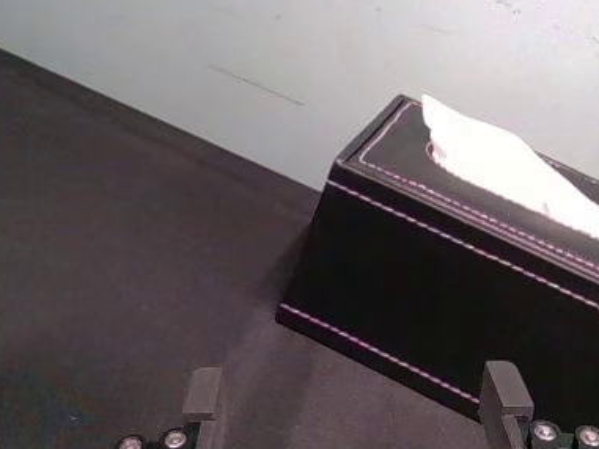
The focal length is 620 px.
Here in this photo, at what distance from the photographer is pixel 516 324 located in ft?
0.867

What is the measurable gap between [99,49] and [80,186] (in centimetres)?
46.0

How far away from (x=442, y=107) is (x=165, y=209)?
0.169m

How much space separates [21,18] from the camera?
79.0 centimetres

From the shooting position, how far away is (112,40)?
0.754 m

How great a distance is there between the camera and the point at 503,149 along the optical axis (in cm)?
29.8

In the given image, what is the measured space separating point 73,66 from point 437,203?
66.2 centimetres

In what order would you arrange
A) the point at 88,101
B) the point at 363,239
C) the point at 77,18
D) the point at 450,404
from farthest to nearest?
the point at 77,18 → the point at 88,101 → the point at 450,404 → the point at 363,239

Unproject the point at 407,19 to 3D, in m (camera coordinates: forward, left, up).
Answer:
(0.619, -0.108, 0.203)

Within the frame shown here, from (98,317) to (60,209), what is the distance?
0.283 feet

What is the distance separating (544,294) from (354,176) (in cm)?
9.3

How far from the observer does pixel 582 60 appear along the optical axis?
0.575m

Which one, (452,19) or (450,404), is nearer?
(450,404)

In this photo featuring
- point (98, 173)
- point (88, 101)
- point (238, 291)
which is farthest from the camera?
point (88, 101)

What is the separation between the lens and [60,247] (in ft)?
1.030

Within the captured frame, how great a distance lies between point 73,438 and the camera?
22.7 cm

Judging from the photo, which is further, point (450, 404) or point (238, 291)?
point (238, 291)

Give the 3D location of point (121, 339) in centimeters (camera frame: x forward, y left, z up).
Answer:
(27.5, 7.9, -5.1)

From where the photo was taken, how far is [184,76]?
0.737 meters

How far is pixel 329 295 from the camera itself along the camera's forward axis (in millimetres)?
296

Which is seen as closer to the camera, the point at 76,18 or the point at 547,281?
the point at 547,281

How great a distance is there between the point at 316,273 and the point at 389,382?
0.216 ft

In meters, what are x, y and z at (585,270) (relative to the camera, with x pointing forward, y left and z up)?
(0.247, -0.116, -0.019)
